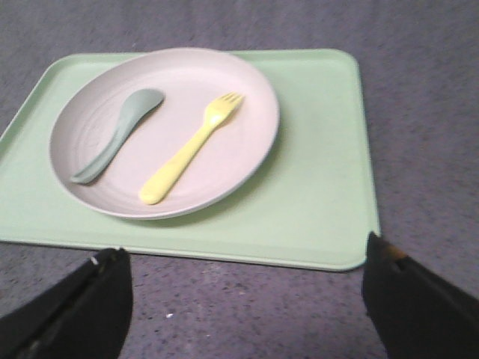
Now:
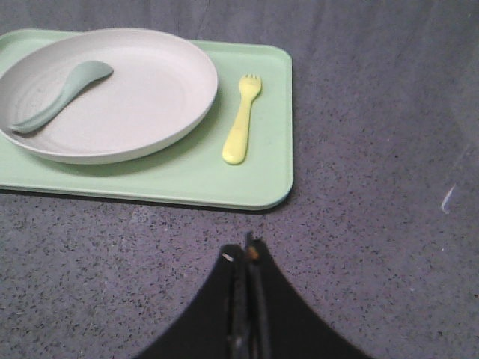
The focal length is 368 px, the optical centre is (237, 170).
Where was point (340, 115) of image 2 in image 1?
[423, 131]
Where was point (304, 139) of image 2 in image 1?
[383, 167]
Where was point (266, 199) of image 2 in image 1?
[348, 253]
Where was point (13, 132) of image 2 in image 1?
[75, 183]
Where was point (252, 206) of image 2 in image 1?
[333, 266]
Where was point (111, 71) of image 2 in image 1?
[163, 98]
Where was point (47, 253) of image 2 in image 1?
hidden
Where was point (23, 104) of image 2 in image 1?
[81, 146]
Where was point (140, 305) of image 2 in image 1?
out of view
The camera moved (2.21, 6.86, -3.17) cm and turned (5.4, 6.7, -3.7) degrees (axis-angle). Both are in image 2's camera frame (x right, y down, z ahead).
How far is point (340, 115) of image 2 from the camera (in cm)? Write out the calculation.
In image 1: (423, 131)
Lens distortion: small
With the camera's turn undone = (423, 131) rotated by (-5.4, -6.7, 3.7) degrees = (372, 177)
Shift in y = 177 − 115 = 62 px
Pixels from centre = 177 − 170 = 7 px
Depth = (focal length × move down − pixels from centre × move ahead) / shift = (368 × 6.86 − 7 × (-3.17)) / 62 = (2524.48 − (-22.19)) / 62 = 2546.67 / 62 = 41.1 cm
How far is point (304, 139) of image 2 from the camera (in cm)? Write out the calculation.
In image 1: (383, 167)
Lens distortion: small
With the camera's turn undone = (383, 167) rotated by (-5.4, -6.7, 3.7) degrees = (335, 209)
Shift in y = 209 − 139 = 70 px
Pixels from centre = 209 − 170 = 39 px
Depth = (focal length × move down − pixels from centre × move ahead) / shift = (368 × 6.86 − 39 × (-3.17)) / 70 = (2524.48 − (-123.63)) / 70 = 2648.11 / 70 = 37.8 cm
